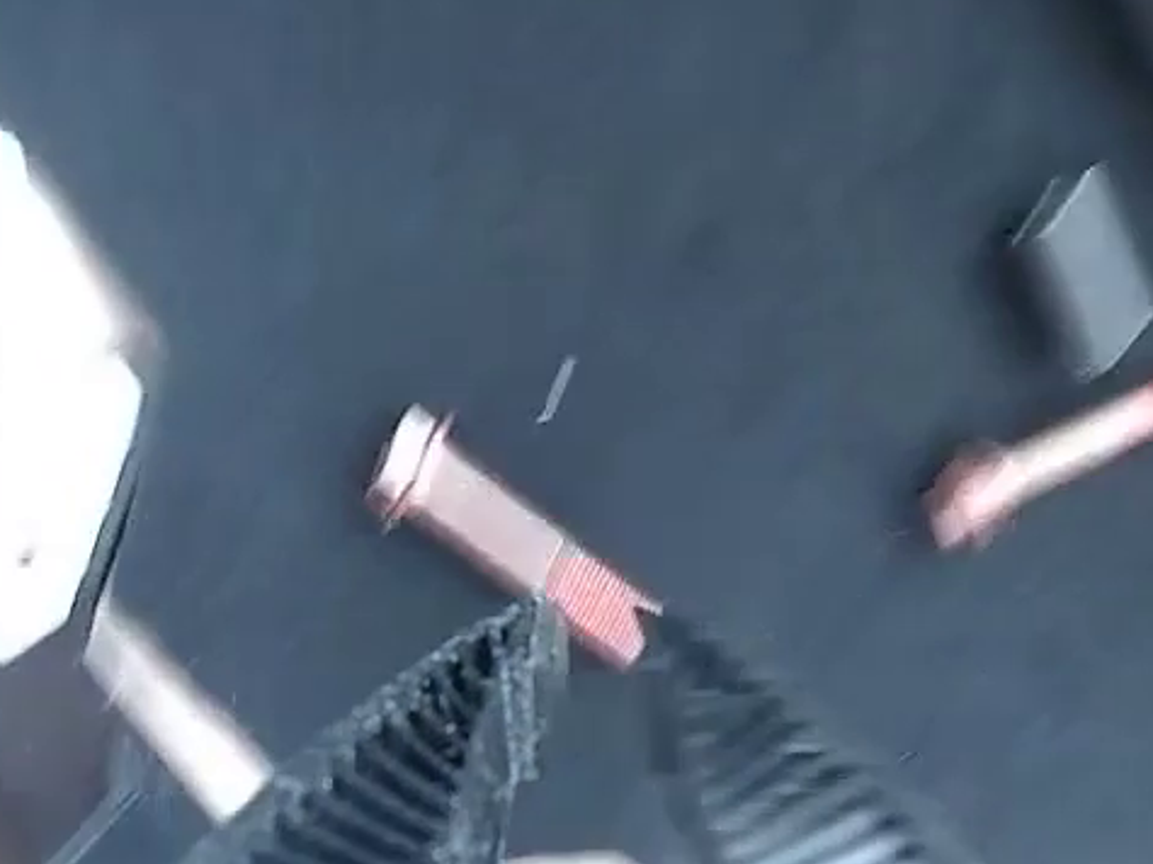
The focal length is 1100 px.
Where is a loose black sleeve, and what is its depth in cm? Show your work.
Pixel: (1081, 263)
Endpoints: (1051, 184), (1117, 361)
Apparent size = √((1117 - 1051)² + (361 - 184)²) = 189 px
Real size ≈ 4.4 cm
Distance from the camera = focal length × real size / apparent size = 1100 × 4.4 / 189 = 25.6 cm
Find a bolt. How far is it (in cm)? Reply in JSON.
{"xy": [503, 535], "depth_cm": 26.6}
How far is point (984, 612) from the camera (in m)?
0.268
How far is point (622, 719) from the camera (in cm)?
27.6
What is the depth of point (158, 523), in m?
0.270
